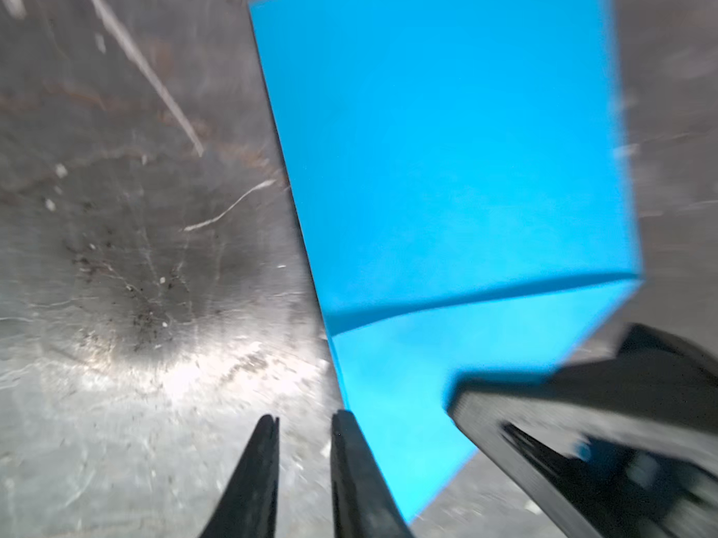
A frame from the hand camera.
Operator: Could you estimate how far point (524,444) is from the camera in metres?
Robot: 0.135 m
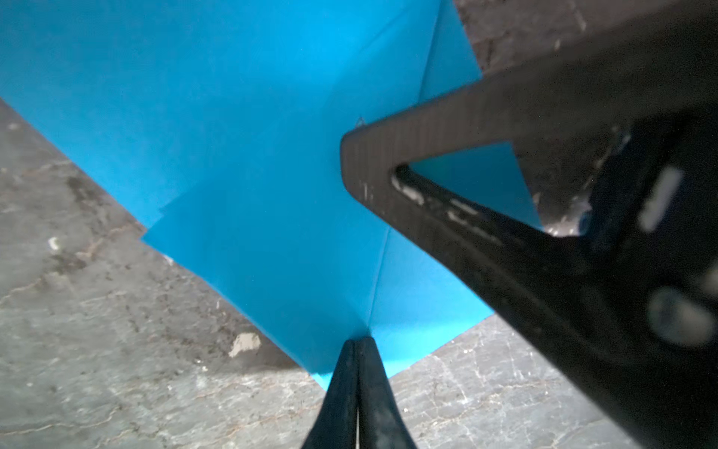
Operator: Could you estimate how far point (420,267) is from the camera in metres?
Robot: 0.086 m
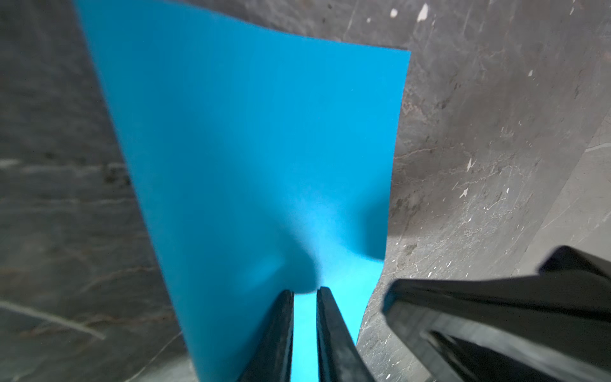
Operator: Could you estimate how far point (413,210) is from the camera in metres?
Robot: 0.130 m
